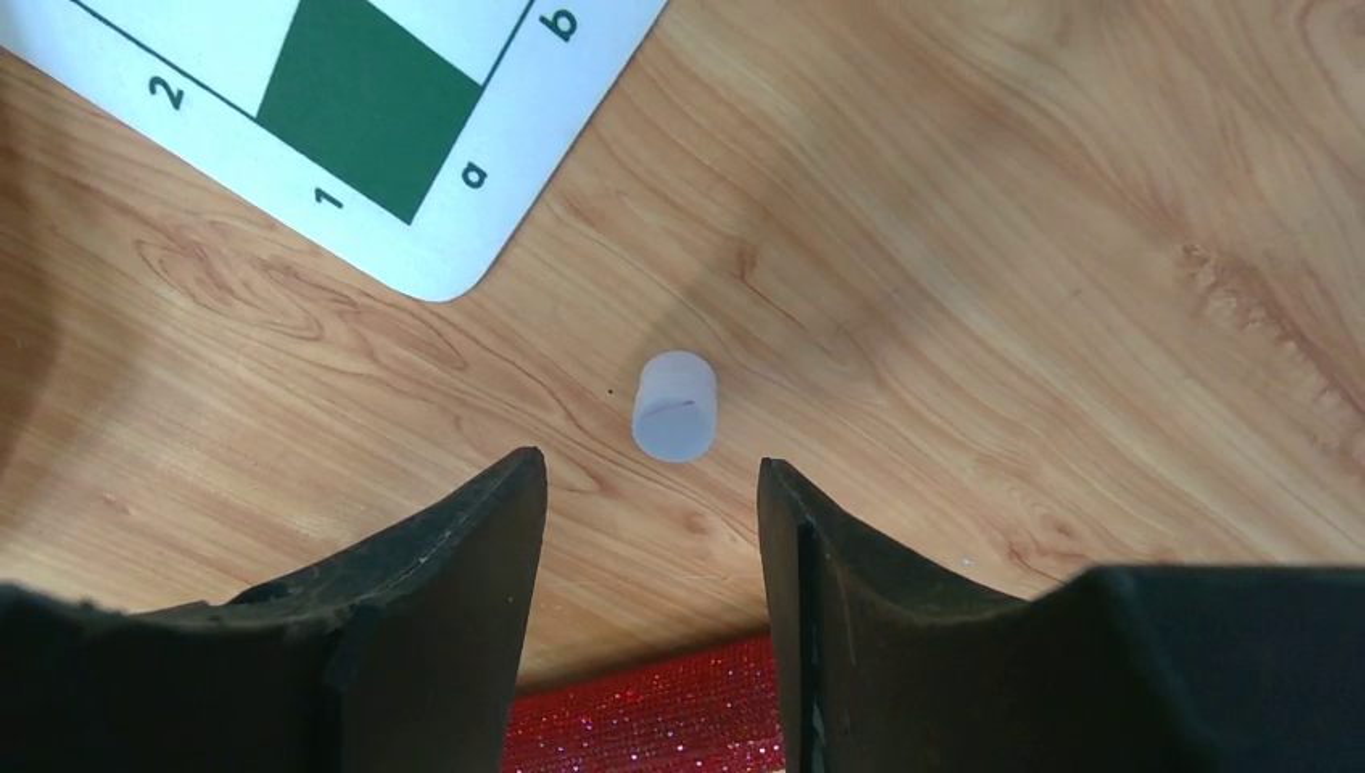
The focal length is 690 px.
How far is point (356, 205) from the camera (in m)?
0.156
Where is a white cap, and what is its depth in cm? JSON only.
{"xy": [675, 398], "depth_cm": 15.9}
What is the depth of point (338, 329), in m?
0.176
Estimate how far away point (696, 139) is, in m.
0.146
